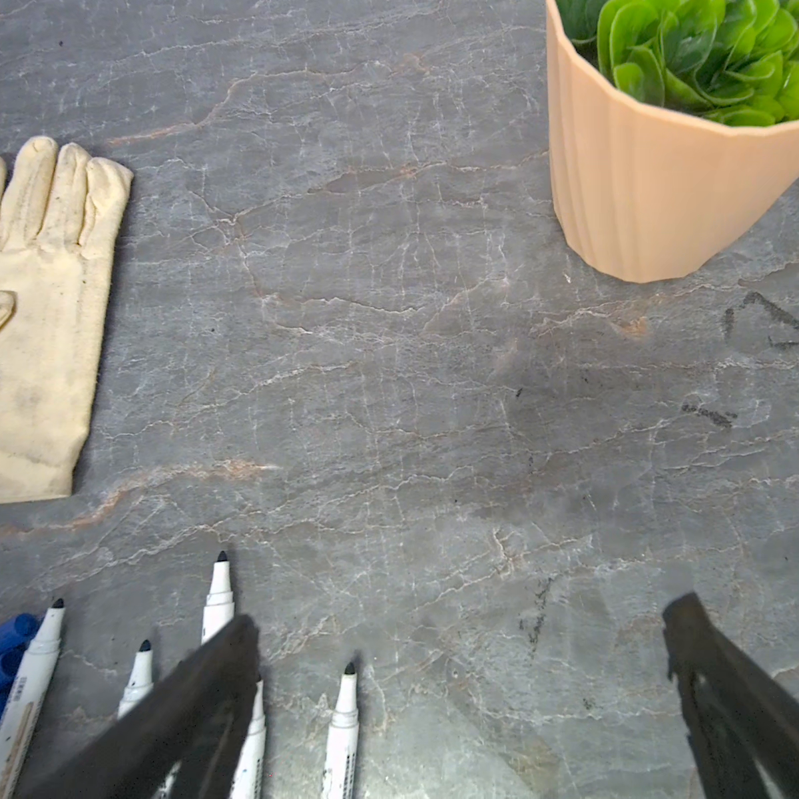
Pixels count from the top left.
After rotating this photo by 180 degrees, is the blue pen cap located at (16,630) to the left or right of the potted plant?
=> right
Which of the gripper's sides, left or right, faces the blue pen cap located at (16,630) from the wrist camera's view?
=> left
